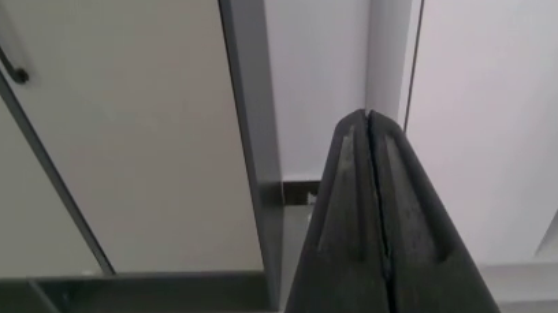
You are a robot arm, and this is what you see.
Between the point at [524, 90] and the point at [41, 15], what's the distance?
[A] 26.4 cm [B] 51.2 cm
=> [B] 51.2 cm
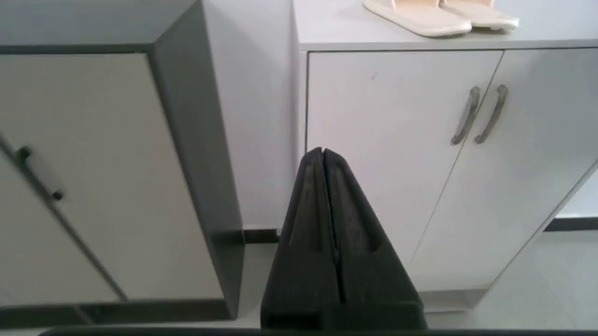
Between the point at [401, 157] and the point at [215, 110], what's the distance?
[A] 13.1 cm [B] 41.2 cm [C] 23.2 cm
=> [B] 41.2 cm
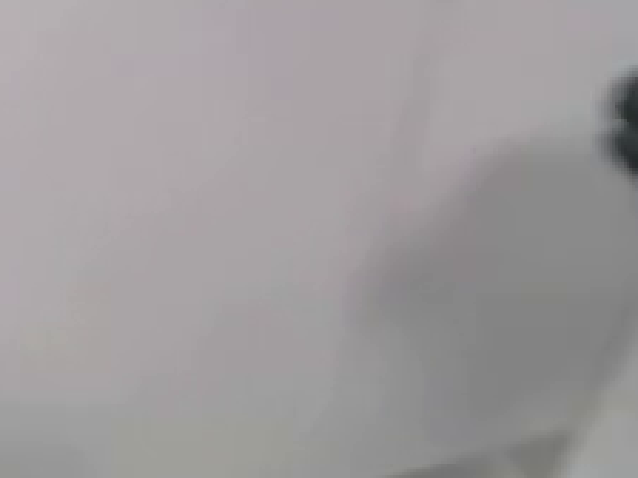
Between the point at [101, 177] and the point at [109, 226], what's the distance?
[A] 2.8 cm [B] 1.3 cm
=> [A] 2.8 cm
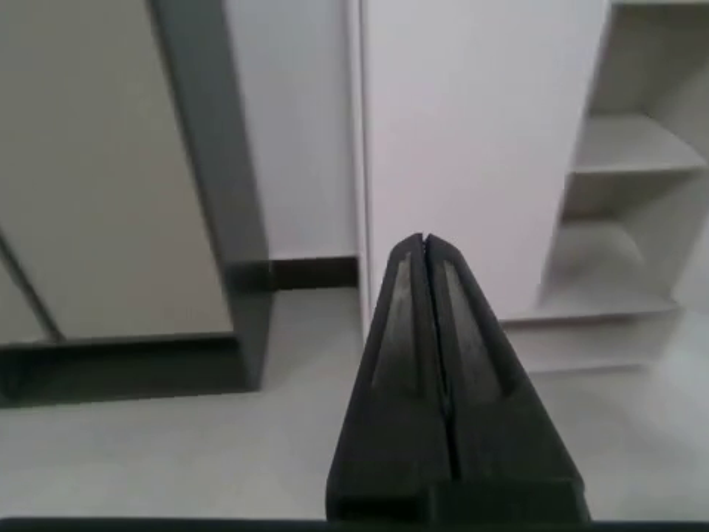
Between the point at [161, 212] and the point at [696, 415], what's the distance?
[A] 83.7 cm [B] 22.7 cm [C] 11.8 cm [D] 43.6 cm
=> [A] 83.7 cm
